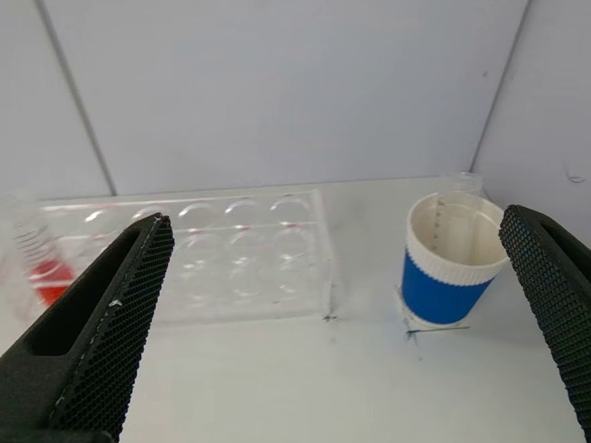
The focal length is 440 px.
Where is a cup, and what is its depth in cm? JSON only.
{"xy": [443, 284], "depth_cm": 30.5}
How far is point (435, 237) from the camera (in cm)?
33.3
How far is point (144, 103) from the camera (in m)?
0.39
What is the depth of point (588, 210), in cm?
32.6
